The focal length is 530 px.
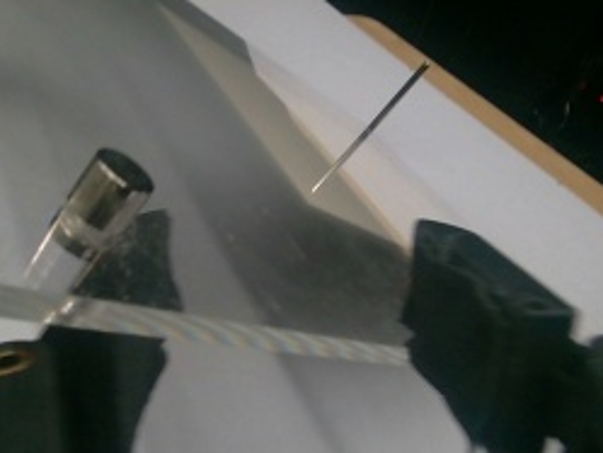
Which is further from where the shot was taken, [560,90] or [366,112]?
[560,90]

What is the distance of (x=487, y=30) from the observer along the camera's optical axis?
155.3cm

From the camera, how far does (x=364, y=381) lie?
245mm

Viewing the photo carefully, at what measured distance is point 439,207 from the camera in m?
0.38

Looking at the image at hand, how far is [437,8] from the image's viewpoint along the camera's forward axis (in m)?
1.55

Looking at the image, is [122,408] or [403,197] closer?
[122,408]

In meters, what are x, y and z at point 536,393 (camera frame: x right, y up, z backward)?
(0.033, -0.024, -0.079)

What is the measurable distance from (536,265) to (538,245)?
2.4 centimetres

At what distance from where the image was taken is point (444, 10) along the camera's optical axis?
155.1 cm

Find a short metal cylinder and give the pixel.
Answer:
(95, 214)

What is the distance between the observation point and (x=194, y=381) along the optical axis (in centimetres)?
21.5

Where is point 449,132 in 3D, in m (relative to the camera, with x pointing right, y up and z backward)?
(0.128, 0.083, -0.480)

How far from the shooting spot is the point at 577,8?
57.62 inches

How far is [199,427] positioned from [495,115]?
50.4 centimetres

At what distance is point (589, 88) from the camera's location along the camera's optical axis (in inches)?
76.43

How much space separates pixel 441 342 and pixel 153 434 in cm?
14.1

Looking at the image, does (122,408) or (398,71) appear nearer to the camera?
(122,408)
